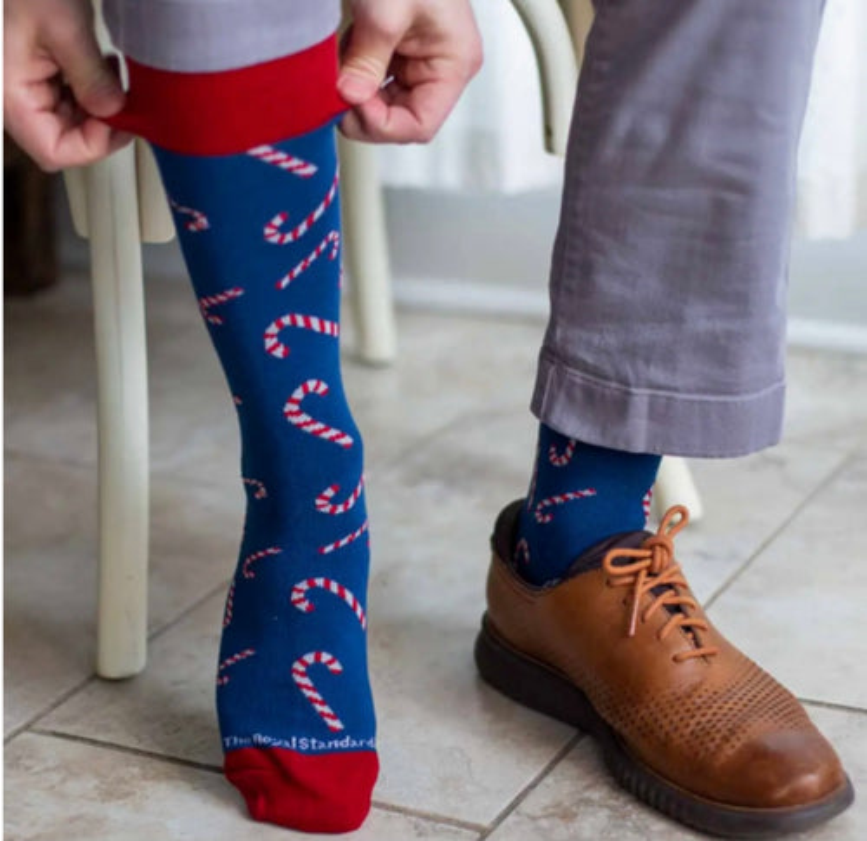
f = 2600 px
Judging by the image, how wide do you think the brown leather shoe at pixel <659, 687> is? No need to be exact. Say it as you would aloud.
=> eleven centimetres
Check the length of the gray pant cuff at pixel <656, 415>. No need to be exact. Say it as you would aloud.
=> seventeen centimetres
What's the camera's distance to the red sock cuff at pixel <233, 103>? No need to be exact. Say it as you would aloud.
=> one hundred fifty-six centimetres
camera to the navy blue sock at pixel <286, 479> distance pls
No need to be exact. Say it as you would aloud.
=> one hundred sixty-seven centimetres
